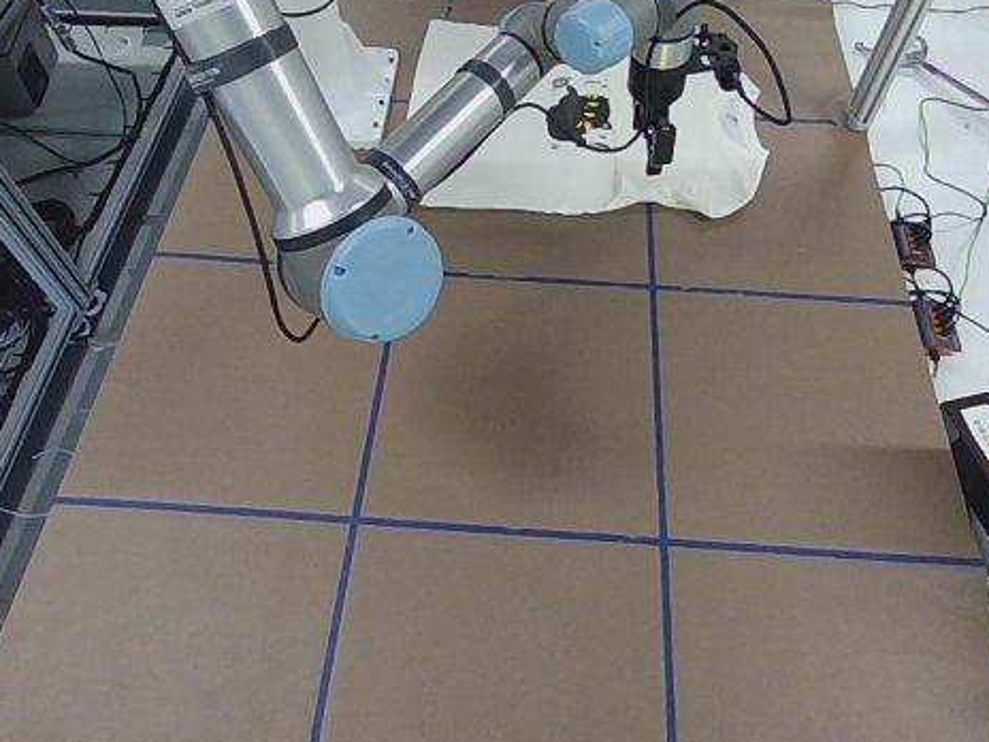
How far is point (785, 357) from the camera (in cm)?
116.5
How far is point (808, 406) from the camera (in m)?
1.115
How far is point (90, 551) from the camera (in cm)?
99.6
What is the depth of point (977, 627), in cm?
94.5
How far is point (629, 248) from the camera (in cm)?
127.7
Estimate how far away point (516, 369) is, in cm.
114.8
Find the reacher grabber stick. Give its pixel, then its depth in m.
(919, 56), 1.700 m
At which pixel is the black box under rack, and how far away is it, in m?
(11, 82), 2.407 m
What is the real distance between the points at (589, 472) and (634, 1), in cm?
59.2
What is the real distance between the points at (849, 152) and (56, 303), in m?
1.917
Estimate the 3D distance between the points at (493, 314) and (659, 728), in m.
0.588
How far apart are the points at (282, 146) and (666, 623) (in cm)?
70.6
